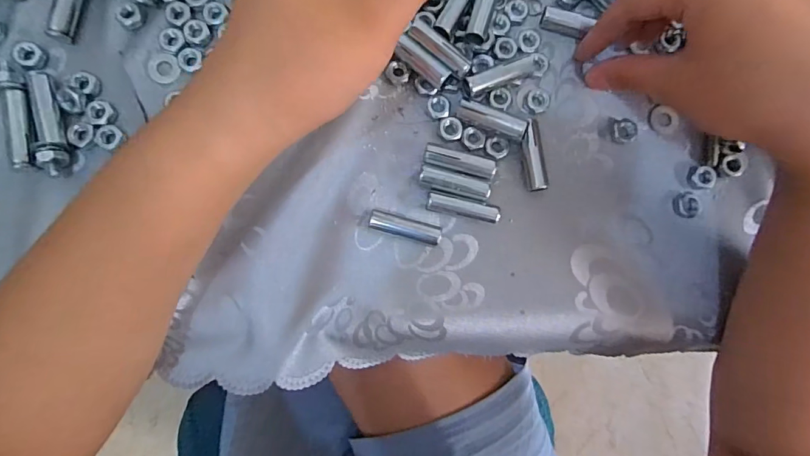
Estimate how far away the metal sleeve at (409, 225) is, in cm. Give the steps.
Opposite edges: (368, 217), (440, 238)
Actual span ~ 4.0 cm
Span in the image = sqrt((440 - 368)**2 + (238 - 217)**2) = 75 px
Focal length ~ 440 px
Distance from the camera = focal length * actual span / span in the image = 440 * 4.0 / 75 = 23.5 cm
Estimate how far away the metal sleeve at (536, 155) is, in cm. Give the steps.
Opposite edges: (527, 120), (539, 191)
Actual span ~ 4.0 cm
Span in the image = sqrt((539 - 527)**2 + (191 - 120)**2) = 72 px
Distance from the camera = focal length * actual span / span in the image = 440 * 4.0 / 72 = 24.4 cm
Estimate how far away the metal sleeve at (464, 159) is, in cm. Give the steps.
Opposite edges: (424, 152), (496, 171)
Actual span ~ 4.0 cm
Span in the image = sqrt((496 - 424)**2 + (171 - 152)**2) = 74 px
Distance from the camera = focal length * actual span / span in the image = 440 * 4.0 / 74 = 23.8 cm
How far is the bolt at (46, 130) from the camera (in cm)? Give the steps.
Opposite edges: (42, 71), (53, 176)
Actual span ~ 5.4 cm
Span in the image = sqrt((53 - 42)**2 + (176 - 71)**2) = 106 px
Distance from the camera = focal length * actual span / span in the image = 440 * 5.4 / 106 = 22.4 cm
